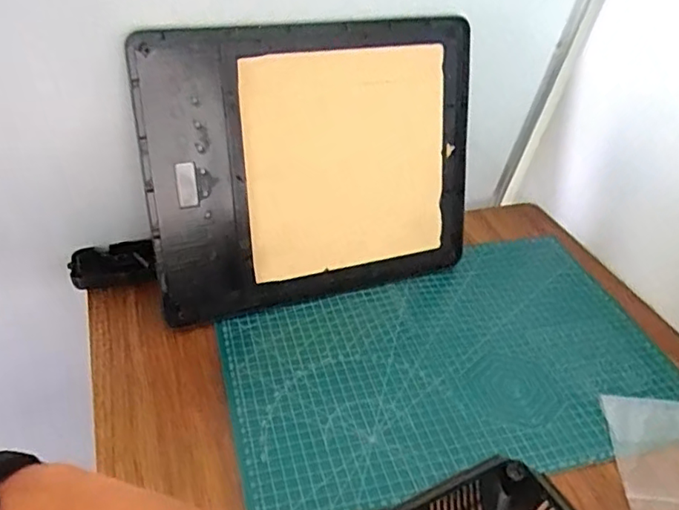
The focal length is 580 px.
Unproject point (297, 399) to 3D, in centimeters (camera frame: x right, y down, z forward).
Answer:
(-3.9, 13.1, 53.5)

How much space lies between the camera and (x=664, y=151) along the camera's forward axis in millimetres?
697

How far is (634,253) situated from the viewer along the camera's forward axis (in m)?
0.724

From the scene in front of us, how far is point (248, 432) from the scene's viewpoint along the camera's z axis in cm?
50.1

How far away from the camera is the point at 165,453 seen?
48.0 centimetres

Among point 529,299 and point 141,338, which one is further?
point 529,299

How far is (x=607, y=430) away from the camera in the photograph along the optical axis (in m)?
0.537

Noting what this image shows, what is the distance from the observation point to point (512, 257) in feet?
2.397

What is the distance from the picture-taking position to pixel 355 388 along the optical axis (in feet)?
1.798

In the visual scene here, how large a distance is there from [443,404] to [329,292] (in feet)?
0.570

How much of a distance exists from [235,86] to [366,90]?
0.458ft

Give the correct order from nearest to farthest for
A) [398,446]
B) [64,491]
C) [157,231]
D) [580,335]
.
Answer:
[64,491] < [398,446] < [157,231] < [580,335]

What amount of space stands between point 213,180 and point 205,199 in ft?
0.067

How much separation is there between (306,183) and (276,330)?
0.503 feet

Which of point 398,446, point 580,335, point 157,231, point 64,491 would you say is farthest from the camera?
point 580,335

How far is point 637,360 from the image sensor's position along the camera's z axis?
0.617m

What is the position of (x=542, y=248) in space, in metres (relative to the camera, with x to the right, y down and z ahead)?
(0.254, -0.009, 0.745)

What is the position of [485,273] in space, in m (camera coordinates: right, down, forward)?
(0.172, 0.022, 0.699)

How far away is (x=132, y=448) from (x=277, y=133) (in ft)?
1.005

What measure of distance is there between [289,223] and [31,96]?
0.271m

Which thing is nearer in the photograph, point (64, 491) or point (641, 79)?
point (64, 491)

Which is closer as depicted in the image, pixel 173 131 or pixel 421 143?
pixel 173 131

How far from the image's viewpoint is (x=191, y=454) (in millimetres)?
479
